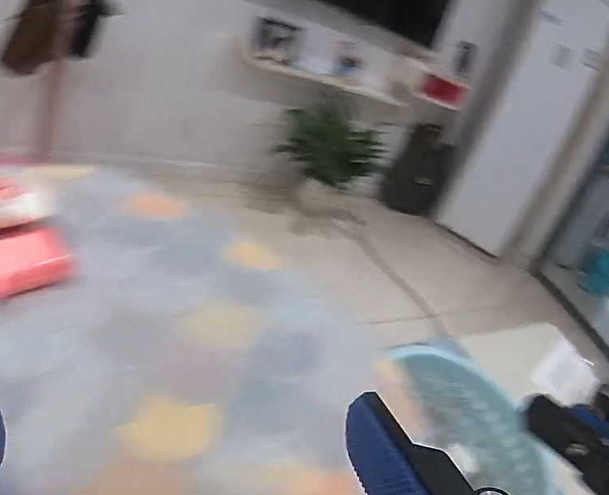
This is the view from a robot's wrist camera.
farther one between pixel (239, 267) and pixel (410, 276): pixel (410, 276)
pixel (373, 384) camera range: 13.6 inches
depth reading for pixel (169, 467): 9.0 inches
